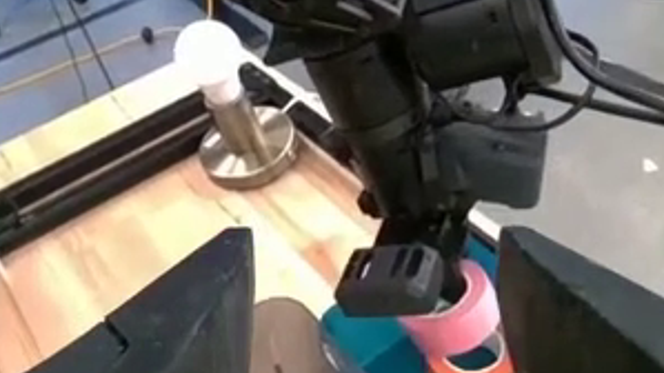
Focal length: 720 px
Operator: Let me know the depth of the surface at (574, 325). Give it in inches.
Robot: Roughly 3.3 inches
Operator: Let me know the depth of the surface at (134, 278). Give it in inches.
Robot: Roughly 24.4 inches
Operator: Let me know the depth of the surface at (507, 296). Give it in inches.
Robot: Roughly 4.0 inches
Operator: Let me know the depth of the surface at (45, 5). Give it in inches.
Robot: Roughly 119.9 inches
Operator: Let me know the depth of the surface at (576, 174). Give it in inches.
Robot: Roughly 73.4 inches
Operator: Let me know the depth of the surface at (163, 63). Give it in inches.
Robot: Roughly 99.9 inches
